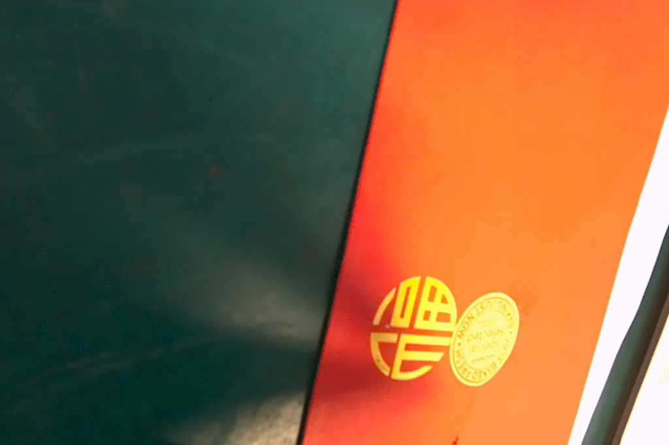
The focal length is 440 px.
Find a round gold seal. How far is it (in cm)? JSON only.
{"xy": [485, 335], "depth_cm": 12.5}
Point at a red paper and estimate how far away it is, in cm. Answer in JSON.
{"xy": [542, 33], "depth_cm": 11.0}
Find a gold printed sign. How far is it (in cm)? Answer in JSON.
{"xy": [420, 329], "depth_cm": 10.9}
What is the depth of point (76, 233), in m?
0.06
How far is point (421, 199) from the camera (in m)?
0.10
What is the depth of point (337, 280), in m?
0.09
